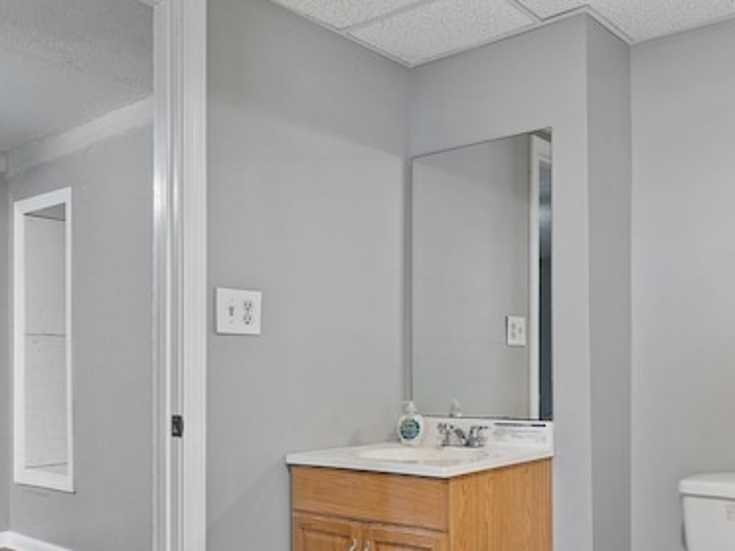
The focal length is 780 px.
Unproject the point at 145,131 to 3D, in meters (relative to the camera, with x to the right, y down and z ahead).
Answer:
(-1.03, -0.67, 3.87)

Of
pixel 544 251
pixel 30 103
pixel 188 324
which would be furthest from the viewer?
pixel 30 103

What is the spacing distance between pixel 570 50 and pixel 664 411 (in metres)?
1.21

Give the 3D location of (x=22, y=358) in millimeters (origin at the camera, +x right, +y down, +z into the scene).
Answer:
(-1985, 491, 4759)

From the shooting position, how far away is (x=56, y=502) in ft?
14.4

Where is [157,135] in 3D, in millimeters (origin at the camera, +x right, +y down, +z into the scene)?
(-557, -372, 2201)

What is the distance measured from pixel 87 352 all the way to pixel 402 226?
6.84ft

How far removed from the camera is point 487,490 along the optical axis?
2.11 meters

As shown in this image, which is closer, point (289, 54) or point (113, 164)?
point (289, 54)

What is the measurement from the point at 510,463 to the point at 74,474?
282 centimetres

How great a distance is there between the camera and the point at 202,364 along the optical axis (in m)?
2.14

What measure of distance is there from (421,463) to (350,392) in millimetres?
548

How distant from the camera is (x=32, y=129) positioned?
14.7 feet

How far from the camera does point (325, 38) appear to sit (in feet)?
8.60

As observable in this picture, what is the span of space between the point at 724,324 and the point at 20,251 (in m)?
3.96

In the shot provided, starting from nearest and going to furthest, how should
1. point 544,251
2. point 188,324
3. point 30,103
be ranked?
point 188,324 < point 544,251 < point 30,103

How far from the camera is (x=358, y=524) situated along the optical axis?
218cm

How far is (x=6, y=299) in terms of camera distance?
192 inches

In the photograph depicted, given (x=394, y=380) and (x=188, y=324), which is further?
(x=394, y=380)

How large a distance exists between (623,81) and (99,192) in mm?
2681

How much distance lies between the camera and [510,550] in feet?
7.15

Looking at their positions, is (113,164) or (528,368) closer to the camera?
(528,368)

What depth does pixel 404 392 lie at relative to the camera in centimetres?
280
